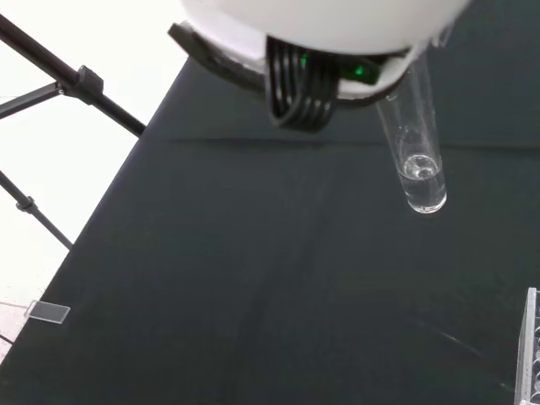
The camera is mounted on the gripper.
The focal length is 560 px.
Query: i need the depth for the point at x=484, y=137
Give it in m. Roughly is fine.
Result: 0.57 meters
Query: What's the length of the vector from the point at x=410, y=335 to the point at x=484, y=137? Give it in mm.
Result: 234 millimeters
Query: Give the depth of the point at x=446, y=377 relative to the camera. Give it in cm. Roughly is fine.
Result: 43 centimeters
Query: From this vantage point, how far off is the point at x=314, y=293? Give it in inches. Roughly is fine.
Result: 20 inches
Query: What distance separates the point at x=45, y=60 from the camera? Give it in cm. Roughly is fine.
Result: 63 centimeters
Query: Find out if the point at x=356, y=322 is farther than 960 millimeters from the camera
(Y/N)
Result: N
